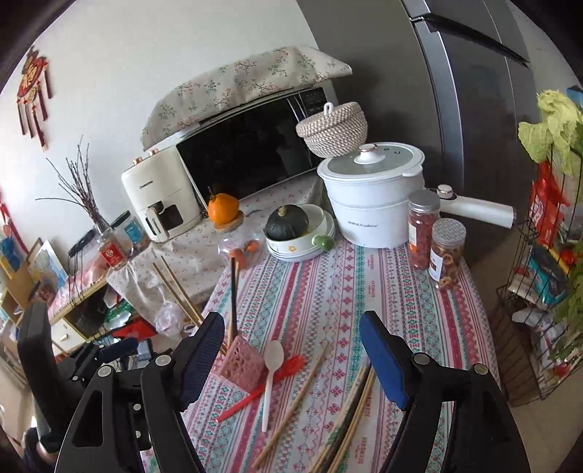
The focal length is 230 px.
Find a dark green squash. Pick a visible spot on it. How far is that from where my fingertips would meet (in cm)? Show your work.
Where the fingertips would meet: pixel (294, 317), depth ≈ 12.9 cm
Dark green squash: pixel (288, 221), depth ≈ 49.5 cm
Forward = object depth - fingertip depth = 49.5 - 12.9 = 36.6 cm
Right of the fingertips ≈ -1.1 cm
Down from the fingertips ≈ -11.4 cm
Distance = √(forward² + right² + down²) = √(36.6² + (-1.1)² + (-11.4)²) = 38.4 cm
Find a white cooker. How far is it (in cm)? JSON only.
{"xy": [369, 183], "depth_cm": 35.7}
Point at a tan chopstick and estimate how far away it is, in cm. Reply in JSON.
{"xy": [272, 442], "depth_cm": 23.8}
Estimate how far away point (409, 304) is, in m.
0.346
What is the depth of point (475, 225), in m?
0.530
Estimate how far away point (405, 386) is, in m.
0.062
